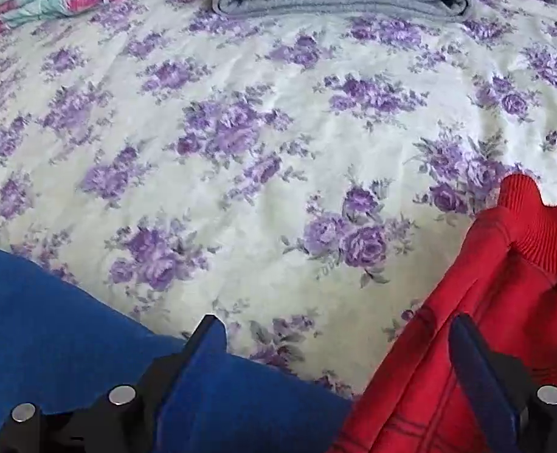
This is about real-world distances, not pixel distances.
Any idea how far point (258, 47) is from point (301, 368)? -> 24.0 centimetres.
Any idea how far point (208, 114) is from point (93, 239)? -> 11.1 centimetres.
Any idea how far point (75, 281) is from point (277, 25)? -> 25.3 centimetres.
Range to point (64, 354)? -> 13.0 centimetres.
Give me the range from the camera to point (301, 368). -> 14.3 centimetres.
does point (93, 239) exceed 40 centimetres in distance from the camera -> Nope.
